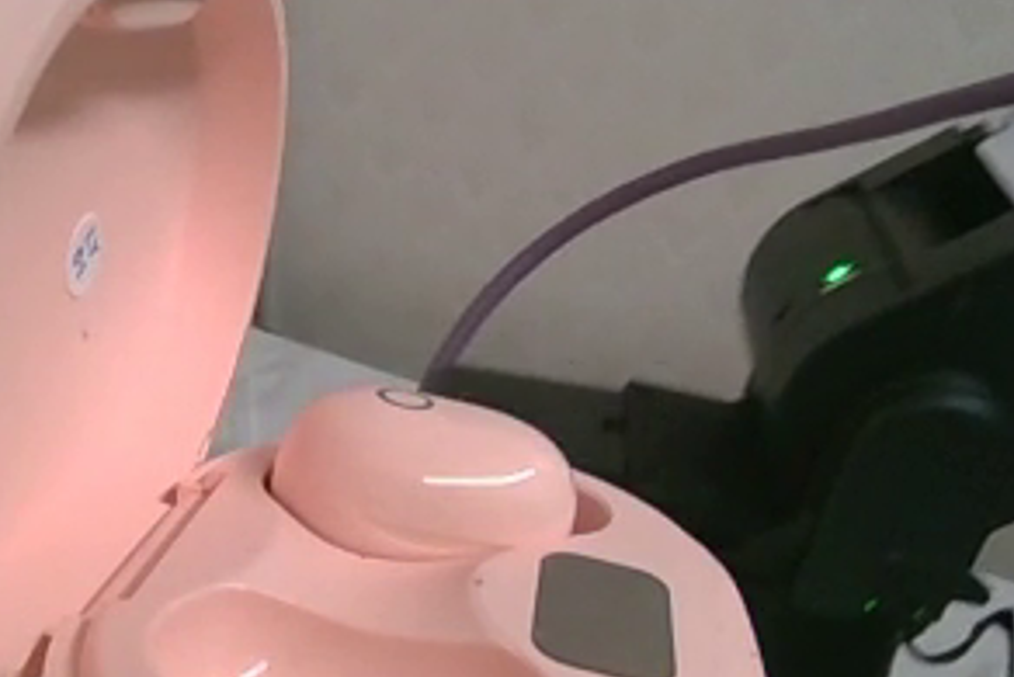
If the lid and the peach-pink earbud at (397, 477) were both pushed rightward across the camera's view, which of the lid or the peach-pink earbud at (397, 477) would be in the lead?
The peach-pink earbud
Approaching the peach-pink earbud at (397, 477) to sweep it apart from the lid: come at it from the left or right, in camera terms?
Left
